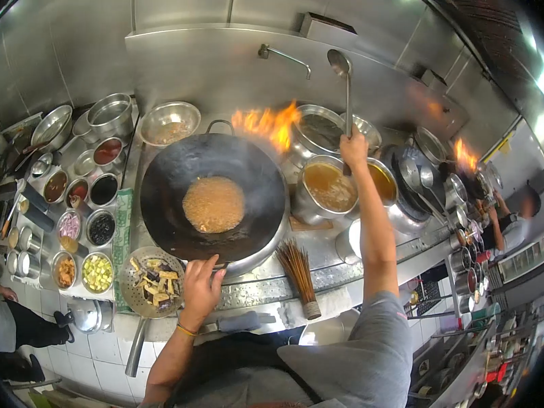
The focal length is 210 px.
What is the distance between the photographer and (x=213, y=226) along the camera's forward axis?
637 millimetres

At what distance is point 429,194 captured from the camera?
0.928 meters

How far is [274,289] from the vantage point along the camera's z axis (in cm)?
70.1

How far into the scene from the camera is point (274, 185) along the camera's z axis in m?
0.640

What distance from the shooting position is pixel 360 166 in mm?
458

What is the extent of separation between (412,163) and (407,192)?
263mm

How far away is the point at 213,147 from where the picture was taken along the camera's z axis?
2.261 ft

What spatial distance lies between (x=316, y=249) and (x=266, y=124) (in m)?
0.499

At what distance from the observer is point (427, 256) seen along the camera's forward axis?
870 mm

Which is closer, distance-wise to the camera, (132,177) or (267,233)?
(267,233)

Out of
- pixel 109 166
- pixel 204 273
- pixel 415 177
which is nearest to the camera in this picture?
pixel 204 273

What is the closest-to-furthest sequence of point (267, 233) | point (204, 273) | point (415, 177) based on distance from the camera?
1. point (204, 273)
2. point (267, 233)
3. point (415, 177)

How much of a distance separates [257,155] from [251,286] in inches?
17.62

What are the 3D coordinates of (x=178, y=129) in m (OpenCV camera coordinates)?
(-0.433, -0.346, 0.867)

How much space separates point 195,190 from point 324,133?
629mm

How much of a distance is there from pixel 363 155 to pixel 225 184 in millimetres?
448

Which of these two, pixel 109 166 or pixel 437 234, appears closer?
pixel 109 166

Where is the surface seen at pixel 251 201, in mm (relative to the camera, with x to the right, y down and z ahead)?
(-64, -7, 648)

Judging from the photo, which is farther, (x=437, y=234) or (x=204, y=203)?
(x=437, y=234)

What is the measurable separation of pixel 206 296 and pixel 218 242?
0.703 feet

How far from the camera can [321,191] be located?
0.713 metres

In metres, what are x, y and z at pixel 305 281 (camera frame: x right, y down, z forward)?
(0.112, 0.255, 0.651)

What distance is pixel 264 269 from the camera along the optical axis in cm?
74.2
